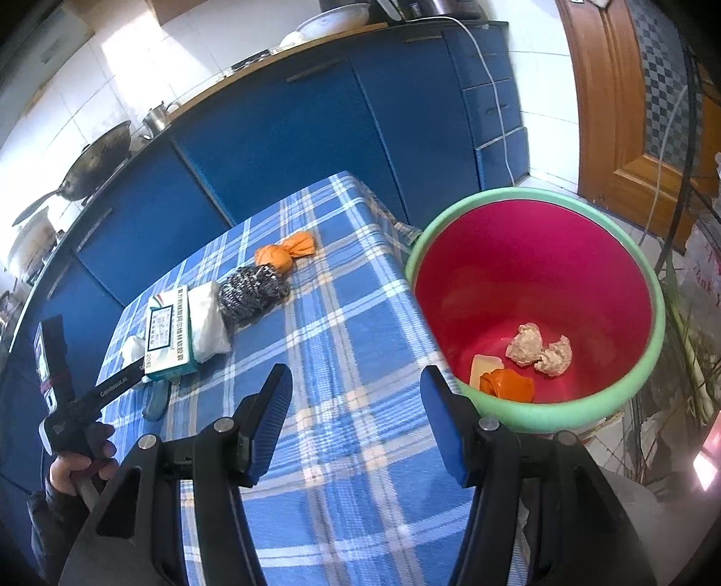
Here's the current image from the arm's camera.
What's the distance to the bin @ (532, 312) from the camera position, in cm? Roughly is fine. Answer in a sentence.
The bin @ (532, 312) lies at roughly 36 cm from the camera.

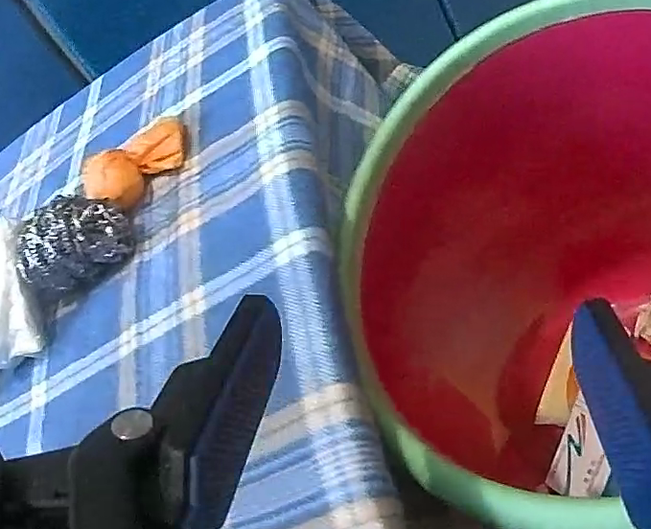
What's the distance to the surface at (583, 113) from the camera position, in cm? Roughly is fine. Answer in a sentence.
The surface at (583, 113) lies at roughly 29 cm from the camera.

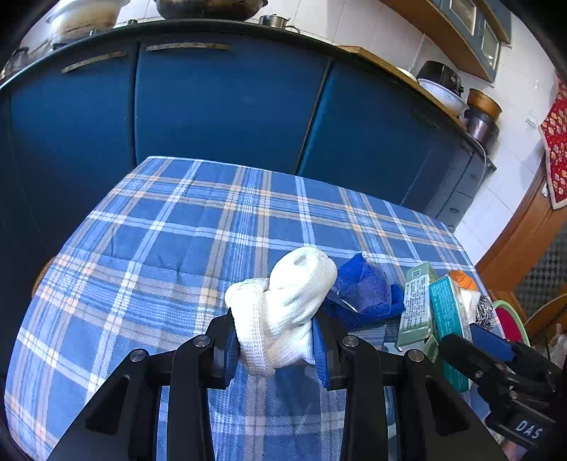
What's the distance to the white knitted cloth wad @ (284, 309) from the camera position, in cm? Roughly is fine. Answer in a sentence.
The white knitted cloth wad @ (284, 309) lies at roughly 9 cm from the camera.

